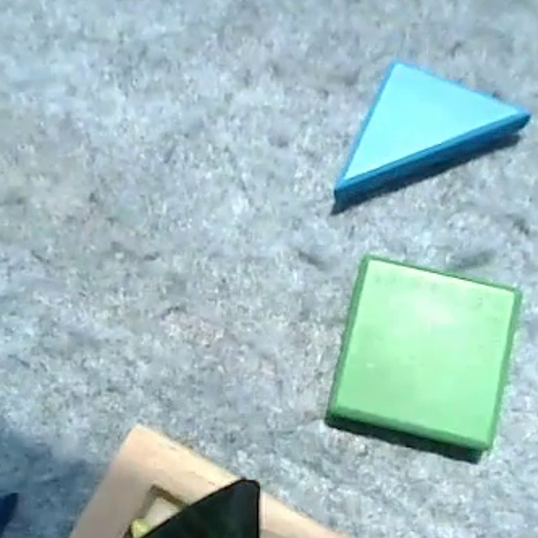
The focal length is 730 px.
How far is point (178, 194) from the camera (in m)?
0.17
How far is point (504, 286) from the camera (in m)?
0.15
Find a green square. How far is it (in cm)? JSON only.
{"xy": [422, 353], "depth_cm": 15.3}
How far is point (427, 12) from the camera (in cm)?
17.5
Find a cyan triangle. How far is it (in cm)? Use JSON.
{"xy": [422, 125], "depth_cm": 16.1}
